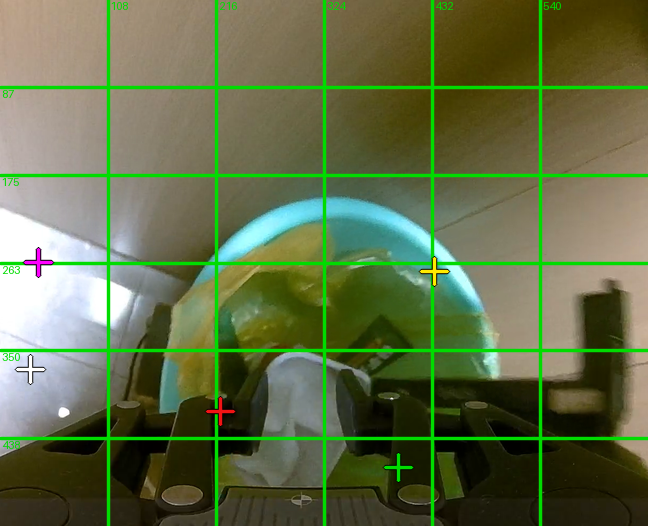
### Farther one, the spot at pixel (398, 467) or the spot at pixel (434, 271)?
Farther: the spot at pixel (434, 271)

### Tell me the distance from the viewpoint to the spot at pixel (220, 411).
It's roughly 94mm from the lens.

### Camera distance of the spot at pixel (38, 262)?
585mm, roughly.

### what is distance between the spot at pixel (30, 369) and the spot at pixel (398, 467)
My estimate is 732mm.

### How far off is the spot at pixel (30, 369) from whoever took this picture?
The spot at pixel (30, 369) sits about 549mm away.

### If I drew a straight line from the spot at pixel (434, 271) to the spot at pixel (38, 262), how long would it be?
Best guess: 651mm.

